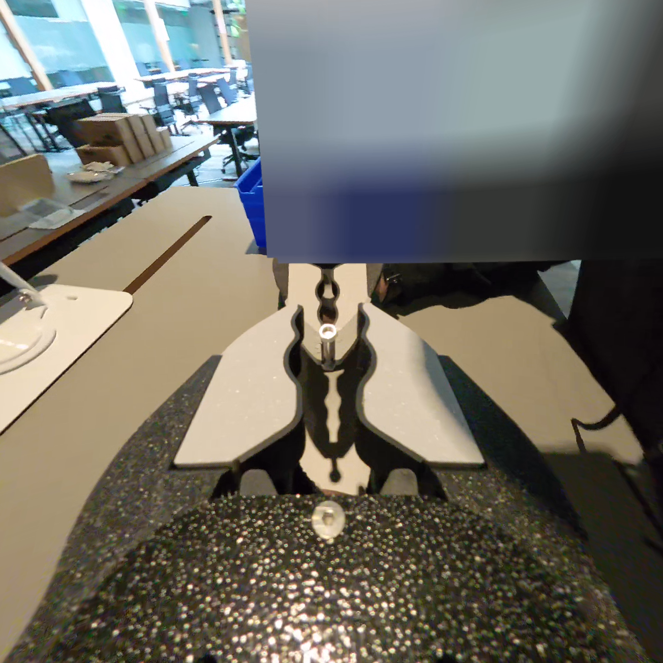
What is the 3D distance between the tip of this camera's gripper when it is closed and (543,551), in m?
0.11

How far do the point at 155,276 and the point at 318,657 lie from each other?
48.5 cm

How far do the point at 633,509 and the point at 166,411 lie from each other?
0.32 meters

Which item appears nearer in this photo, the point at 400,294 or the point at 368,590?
the point at 368,590

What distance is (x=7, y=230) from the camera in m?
1.38

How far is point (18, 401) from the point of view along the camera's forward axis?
271 millimetres

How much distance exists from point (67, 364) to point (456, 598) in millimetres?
402

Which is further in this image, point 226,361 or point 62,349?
point 62,349

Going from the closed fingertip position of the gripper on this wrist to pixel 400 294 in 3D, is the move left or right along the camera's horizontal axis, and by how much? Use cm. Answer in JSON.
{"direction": "right", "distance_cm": 8.9}

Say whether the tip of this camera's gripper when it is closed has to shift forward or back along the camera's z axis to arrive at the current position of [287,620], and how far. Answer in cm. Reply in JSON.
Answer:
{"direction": "back", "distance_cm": 10.5}

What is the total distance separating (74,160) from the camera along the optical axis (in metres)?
3.81

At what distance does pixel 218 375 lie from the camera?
86 mm

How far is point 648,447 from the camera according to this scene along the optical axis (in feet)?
0.78

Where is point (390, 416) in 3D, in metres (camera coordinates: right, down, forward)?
(0.016, 0.023, 0.074)

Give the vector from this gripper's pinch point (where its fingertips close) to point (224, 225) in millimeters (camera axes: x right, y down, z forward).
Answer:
(-207, -195, 395)

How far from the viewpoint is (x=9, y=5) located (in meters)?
4.33

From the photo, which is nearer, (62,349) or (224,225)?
(62,349)

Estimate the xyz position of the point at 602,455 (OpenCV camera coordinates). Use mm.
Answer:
(231, 105, 237)

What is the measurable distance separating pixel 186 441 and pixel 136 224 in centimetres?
63.0

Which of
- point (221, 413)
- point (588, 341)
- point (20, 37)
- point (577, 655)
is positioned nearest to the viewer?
point (577, 655)

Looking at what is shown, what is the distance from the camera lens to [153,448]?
0.214ft

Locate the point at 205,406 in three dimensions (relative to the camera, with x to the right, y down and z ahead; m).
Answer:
(-0.034, 0.020, 0.076)

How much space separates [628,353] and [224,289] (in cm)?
45.5

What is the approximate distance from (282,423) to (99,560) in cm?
3.9

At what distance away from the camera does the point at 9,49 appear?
4.45 m

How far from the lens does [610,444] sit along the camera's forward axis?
24.3 cm

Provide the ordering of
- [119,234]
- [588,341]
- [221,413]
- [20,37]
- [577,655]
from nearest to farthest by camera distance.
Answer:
[577,655] < [221,413] < [588,341] < [119,234] < [20,37]
